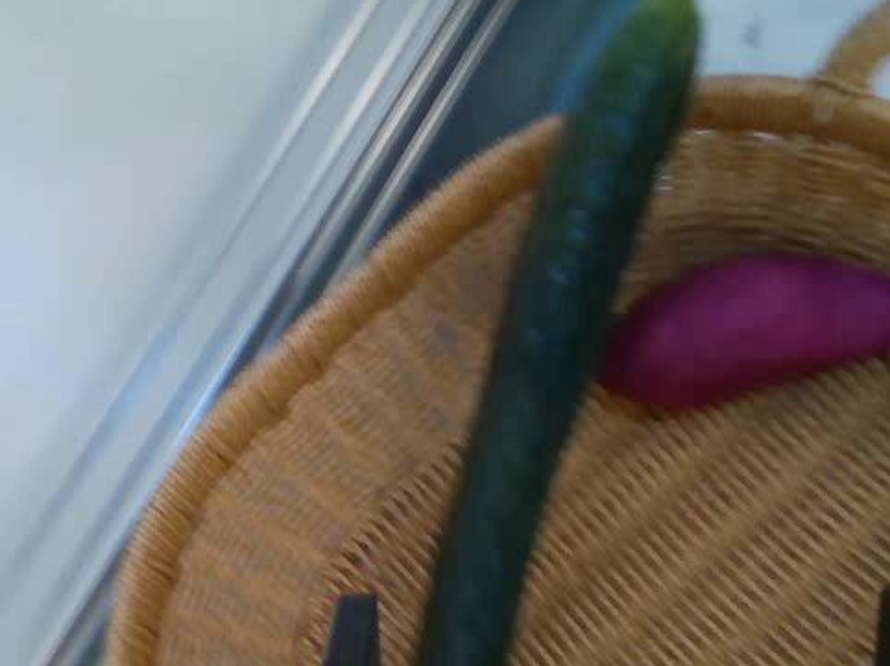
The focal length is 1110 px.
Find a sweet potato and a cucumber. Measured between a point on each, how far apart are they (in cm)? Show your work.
Sweet potato: at (765, 329), depth ≈ 38.9 cm
Cucumber: at (543, 358), depth ≈ 38.5 cm
Gap across the image ≈ 7.8 cm
Depth gap = 38.9 − 38.5 = 0.4 cm
Total distance = √(gap across the image² + depth gap²) = √(7.8² + 0.4²) = 7.8 cm
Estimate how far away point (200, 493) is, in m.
0.43
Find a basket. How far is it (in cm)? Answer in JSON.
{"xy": [194, 524], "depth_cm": 43.3}
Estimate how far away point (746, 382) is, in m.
0.40
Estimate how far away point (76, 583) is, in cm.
52.0
